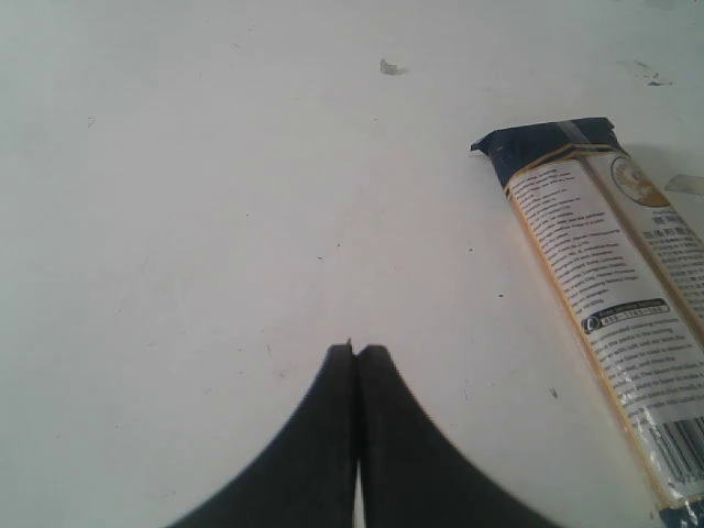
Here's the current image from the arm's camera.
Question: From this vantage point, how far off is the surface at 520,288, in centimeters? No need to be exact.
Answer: Around 30 cm

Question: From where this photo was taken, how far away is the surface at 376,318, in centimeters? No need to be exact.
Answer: Around 28 cm

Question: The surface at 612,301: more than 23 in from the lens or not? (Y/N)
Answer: N

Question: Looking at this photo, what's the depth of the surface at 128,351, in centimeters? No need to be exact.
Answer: Around 27 cm

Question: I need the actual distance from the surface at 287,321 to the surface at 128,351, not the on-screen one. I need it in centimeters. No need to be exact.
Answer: Around 8 cm

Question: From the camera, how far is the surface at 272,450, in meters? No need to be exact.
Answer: Around 0.08 m

